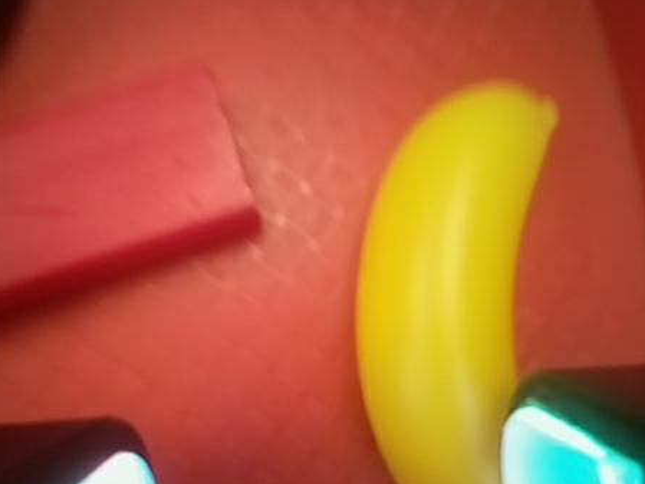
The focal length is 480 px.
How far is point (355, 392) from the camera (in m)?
0.097
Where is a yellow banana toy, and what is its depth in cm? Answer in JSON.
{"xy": [440, 252], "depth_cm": 8.1}
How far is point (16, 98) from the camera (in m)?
0.096
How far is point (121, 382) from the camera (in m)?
0.091
